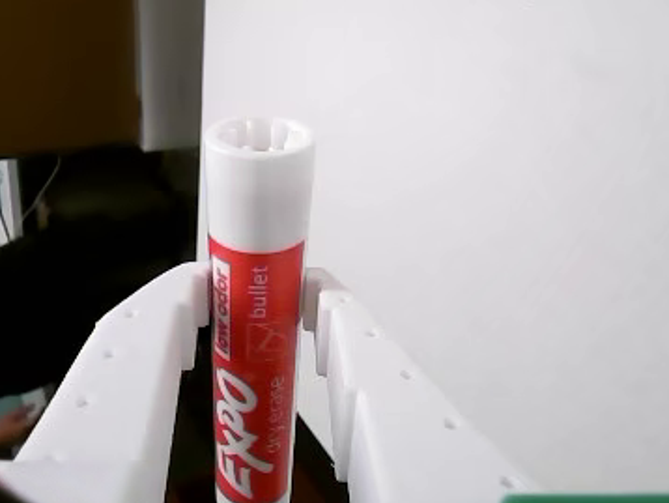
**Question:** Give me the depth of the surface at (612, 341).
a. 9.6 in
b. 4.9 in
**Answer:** a.

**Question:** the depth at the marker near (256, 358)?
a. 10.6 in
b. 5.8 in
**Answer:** b.

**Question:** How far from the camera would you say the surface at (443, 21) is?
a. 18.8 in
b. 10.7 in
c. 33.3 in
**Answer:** b.

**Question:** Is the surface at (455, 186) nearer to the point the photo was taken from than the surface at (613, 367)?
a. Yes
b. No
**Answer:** b.

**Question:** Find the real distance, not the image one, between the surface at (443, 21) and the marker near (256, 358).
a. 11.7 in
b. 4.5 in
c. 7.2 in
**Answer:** c.

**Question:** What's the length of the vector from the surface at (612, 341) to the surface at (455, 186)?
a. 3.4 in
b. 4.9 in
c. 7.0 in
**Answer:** a.

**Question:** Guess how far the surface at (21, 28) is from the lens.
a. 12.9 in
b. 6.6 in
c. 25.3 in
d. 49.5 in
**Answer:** c.

